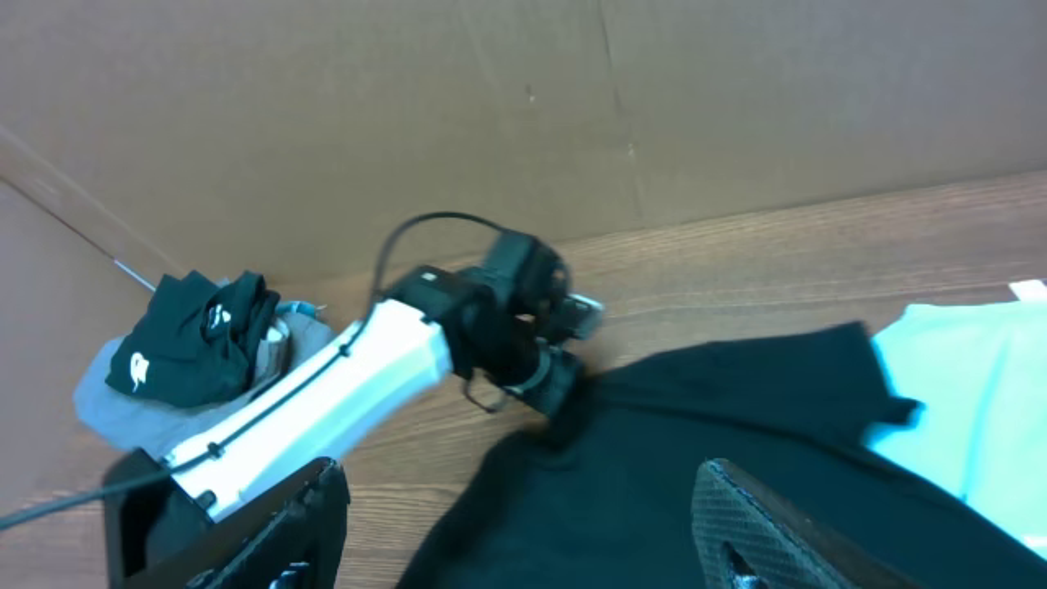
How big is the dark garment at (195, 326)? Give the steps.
Physical size ≈ 16.3 cm
Edges: (169, 402), (211, 283)
Size in pixels = √((211 - 169)² + (402 - 283)²) = 126 px
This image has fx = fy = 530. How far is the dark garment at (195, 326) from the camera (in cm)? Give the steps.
Depth = focal length × physical size / size in pixels = 530 × 16.3 / 126 = 68.6 cm
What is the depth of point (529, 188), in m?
0.741
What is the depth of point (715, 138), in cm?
65.4
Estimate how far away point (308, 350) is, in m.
0.762
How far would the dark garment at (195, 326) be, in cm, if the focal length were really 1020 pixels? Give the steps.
Depth = focal length × physical size / size in pixels = 1020 × 16.3 / 126 = 132.0 cm
